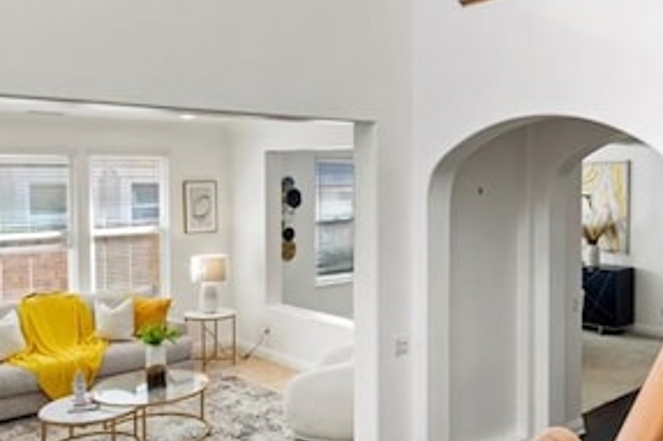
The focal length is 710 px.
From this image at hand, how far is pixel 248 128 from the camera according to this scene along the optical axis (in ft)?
26.1

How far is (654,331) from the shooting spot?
8.78 meters

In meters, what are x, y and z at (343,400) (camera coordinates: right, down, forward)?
(0.11, 1.29, 5.28)

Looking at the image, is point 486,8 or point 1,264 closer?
point 486,8

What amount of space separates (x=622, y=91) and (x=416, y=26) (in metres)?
1.43

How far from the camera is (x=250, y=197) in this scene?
26.3ft

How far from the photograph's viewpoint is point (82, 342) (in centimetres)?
690

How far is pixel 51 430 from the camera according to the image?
6075mm

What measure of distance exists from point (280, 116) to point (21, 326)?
4.19 m

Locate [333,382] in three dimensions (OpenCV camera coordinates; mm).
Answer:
(38, 1176, 5344)

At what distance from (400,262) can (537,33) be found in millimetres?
1528

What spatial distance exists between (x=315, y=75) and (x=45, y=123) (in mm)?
4355

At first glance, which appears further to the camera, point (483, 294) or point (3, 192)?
point (3, 192)

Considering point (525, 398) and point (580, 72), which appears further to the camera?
point (525, 398)

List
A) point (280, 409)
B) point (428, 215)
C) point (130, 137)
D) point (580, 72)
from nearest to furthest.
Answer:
1. point (580, 72)
2. point (428, 215)
3. point (280, 409)
4. point (130, 137)

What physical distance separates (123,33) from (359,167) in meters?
1.60

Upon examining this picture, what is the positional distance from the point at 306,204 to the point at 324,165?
21.0 inches

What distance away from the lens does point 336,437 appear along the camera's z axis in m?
5.33

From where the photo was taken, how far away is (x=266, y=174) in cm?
780

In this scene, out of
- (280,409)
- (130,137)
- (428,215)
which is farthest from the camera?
(130,137)

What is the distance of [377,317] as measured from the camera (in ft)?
13.3

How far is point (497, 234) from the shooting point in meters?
4.76

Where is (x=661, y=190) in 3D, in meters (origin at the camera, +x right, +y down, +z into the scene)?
(4.17, -0.39, 8.61)
